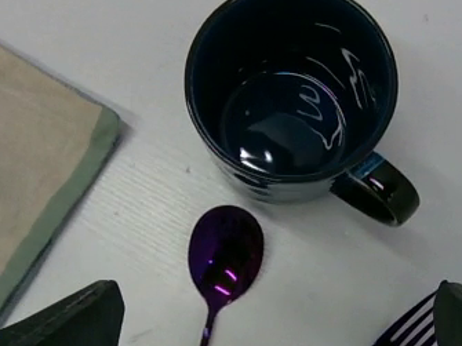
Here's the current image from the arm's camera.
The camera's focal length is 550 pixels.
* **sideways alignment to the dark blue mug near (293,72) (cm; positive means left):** -1
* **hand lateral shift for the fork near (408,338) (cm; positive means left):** -7
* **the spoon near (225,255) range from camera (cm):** 28
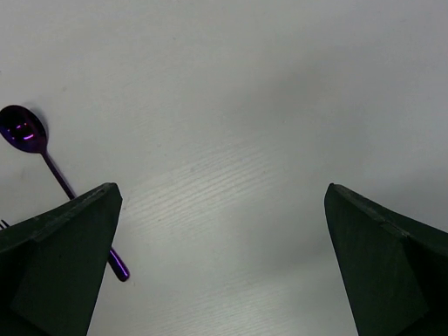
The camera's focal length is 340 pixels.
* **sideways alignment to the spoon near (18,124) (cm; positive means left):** +20
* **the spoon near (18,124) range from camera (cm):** 33
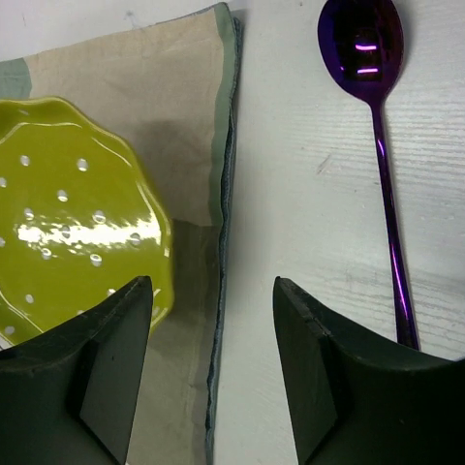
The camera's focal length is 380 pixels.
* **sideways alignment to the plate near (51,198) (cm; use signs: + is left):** +11
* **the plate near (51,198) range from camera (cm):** 26
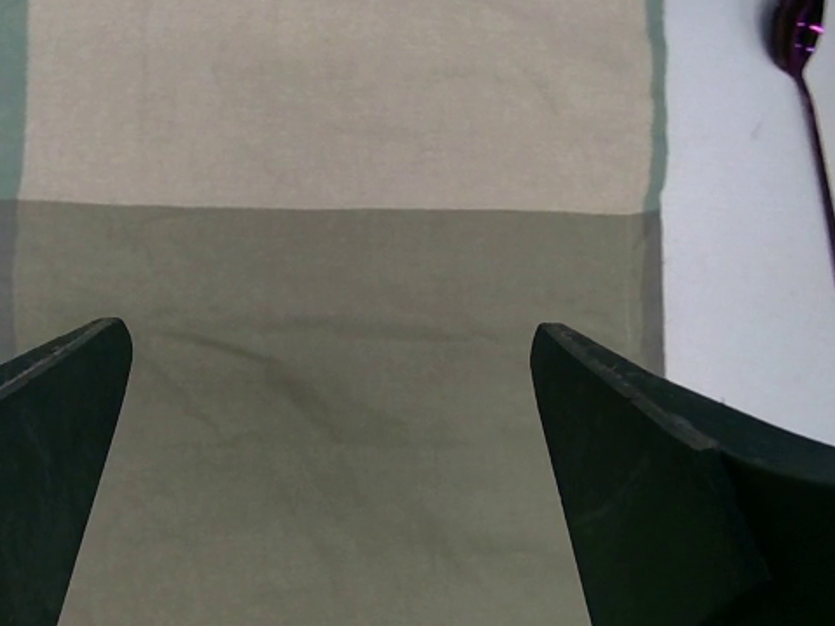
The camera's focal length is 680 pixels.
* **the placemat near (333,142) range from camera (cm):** 33
